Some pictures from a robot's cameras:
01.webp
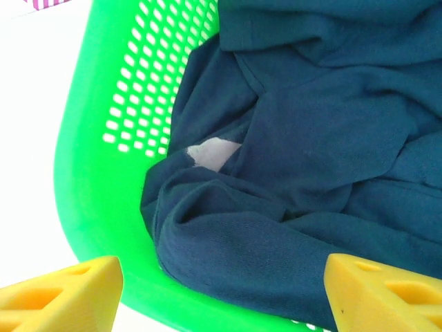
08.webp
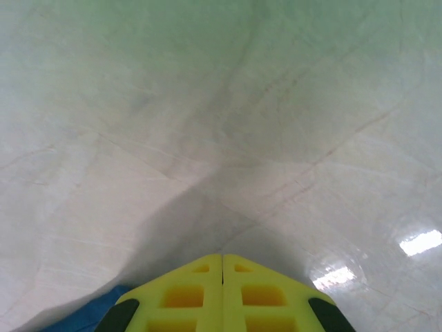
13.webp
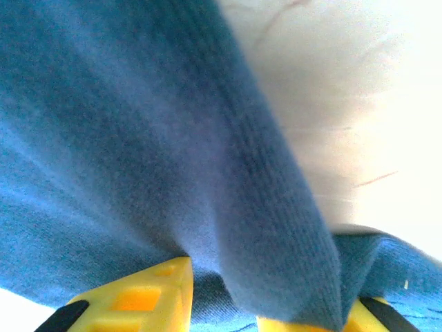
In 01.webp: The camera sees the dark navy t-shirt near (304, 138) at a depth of 162 mm.
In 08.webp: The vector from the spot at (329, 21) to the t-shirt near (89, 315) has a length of 191 mm.
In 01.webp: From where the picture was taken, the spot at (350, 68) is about 157 mm away.
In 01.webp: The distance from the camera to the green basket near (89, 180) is 138 mm.
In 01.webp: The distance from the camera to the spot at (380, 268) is 76 mm.
